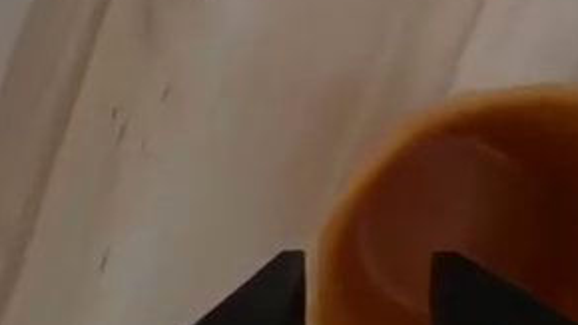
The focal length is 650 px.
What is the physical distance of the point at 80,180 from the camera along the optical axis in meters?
0.222

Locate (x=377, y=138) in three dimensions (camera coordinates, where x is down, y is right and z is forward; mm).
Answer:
(-8, 30, 215)

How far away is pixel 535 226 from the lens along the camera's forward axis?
0.682ft

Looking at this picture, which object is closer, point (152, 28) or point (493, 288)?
point (493, 288)

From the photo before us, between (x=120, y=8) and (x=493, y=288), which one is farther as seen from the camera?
(x=120, y=8)

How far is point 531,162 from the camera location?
7.94 inches

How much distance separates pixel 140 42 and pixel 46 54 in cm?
3.2

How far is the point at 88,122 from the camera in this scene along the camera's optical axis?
0.722 feet

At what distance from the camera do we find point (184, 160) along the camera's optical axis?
0.720ft

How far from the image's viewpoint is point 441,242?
212 mm

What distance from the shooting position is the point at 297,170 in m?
0.217

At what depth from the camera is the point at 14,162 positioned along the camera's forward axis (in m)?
0.223

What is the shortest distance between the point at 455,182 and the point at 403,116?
1.09 inches

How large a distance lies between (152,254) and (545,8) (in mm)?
154

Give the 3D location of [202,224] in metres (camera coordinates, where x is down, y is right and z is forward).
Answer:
(0.021, -0.029, 0.221)

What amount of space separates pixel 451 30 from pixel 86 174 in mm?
131

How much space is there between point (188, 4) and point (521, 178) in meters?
0.123

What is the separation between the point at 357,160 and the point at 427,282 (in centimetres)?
4.7

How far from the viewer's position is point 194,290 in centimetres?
22.4

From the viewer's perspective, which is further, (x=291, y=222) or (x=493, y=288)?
(x=291, y=222)

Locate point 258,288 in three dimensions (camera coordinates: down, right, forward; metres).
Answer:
(0.017, -0.004, 0.089)
